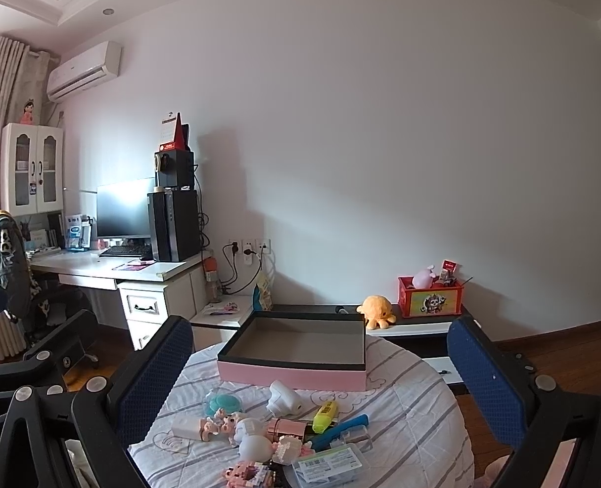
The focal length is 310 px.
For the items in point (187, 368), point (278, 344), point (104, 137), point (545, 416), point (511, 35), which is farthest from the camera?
point (104, 137)

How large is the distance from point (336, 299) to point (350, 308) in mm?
136

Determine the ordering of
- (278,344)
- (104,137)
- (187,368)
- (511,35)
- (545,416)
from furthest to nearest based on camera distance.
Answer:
1. (104,137)
2. (511,35)
3. (278,344)
4. (187,368)
5. (545,416)

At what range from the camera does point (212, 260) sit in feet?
5.513

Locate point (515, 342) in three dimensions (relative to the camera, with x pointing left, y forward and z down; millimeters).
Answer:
(-1429, 1598, 682)

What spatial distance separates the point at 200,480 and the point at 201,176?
5.470 feet

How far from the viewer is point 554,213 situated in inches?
56.65

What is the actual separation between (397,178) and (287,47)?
102.5cm

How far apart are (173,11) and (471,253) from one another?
2.603 metres

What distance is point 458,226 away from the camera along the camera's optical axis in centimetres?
155.9

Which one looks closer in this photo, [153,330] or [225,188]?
[153,330]

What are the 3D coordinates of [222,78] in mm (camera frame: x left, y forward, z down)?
(492, 1630, -1004)

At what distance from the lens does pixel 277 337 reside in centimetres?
71.4

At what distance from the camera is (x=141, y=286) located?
129.0 cm

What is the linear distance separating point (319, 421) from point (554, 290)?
2.014 m

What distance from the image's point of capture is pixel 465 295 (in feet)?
5.271

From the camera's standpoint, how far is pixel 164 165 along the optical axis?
4.762 feet

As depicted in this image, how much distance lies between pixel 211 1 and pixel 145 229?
1.614 metres

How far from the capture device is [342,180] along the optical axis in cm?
161.9

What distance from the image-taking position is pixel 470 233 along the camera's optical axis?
1.553 metres

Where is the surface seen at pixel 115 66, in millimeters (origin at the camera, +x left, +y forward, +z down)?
(1408, 1685, -1302)

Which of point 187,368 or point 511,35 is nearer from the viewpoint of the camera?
point 187,368

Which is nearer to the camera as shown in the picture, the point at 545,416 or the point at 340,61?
the point at 545,416
